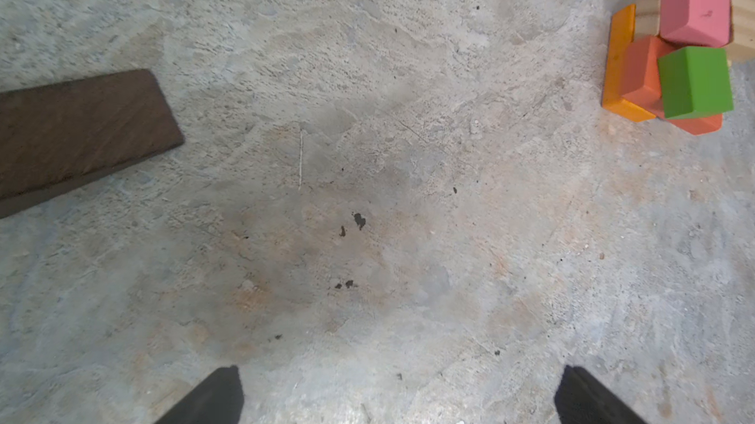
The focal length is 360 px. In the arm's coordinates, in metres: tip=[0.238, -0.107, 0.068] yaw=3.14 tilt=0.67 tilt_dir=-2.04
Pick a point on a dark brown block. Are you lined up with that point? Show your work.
Dark brown block: at (36, 140)
Where the gripper would land if it went straight down: (346, 325)
Gap right in the picture ~ -0.103 m
Gap up in the picture ~ 0.065 m
Picture right, in the arm's axes = (cos(yaw), sin(yaw)) = (cos(3.14), sin(3.14)) = (-1.000, 0.002)
Picture up, in the arm's axes = (-sin(yaw), cos(yaw)) = (-0.002, -1.000)
Move = gap right * picture right + gap up * picture up = -0.103 * (-1.000, 0.002) + 0.065 * (-0.002, -1.000) = (0.103, -0.065) m
Goal = tip + move = (0.238, -0.107) + (0.103, -0.065) = (0.341, -0.172) m
Distance to move = sqrt(0.103**2 + (-0.065)**2) = 0.122 m
Lined up (within 0.02 m)? 0.122 >= 0.02, so no
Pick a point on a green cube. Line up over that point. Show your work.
Green cube: at (694, 82)
Where the gripper would land if it went straight down: (346, 325)
Gap right in the picture ~ 0.161 m
Gap up in the picture ~ 0.104 m
Picture right, in the arm's axes = (cos(yaw), sin(yaw)) = (cos(3.14), sin(3.14)) = (-1.000, 0.002)
Picture up, in the arm's axes = (-sin(yaw), cos(yaw)) = (-0.002, -1.000)
Move = gap right * picture right + gap up * picture up = 0.161 * (-1.000, 0.002) + 0.104 * (-0.002, -1.000) = (-0.161, -0.104) m
Goal = tip + move = (0.238, -0.107) + (-0.161, -0.104) = (0.077, -0.211) m
Distance to move = sqrt((-0.161)**2 + (-0.104)**2) = 0.192 m
Already lined up (within 0.02 m)? 0.192 >= 0.02, so no
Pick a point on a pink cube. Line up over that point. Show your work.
Pink cube: at (694, 6)
Where the gripper would land if it went straight down: (346, 325)
Gap right in the picture ~ 0.165 m
Gap up in the picture ~ 0.141 m
Picture right, in the arm's axes = (cos(yaw), sin(yaw)) = (cos(3.14), sin(3.14)) = (-1.000, 0.002)
Picture up, in the arm's axes = (-sin(yaw), cos(yaw)) = (-0.002, -1.000)
Move = gap right * picture right + gap up * picture up = 0.165 * (-1.000, 0.002) + 0.141 * (-0.002, -1.000) = (-0.165, -0.141) m
Goal = tip + move = (0.238, -0.107) + (-0.165, -0.141) = (0.073, -0.248) m
Distance to move = sqrt((-0.165)**2 + (-0.141)**2) = 0.217 m
Already lined up (within 0.02 m)? 0.217 >= 0.02, so no
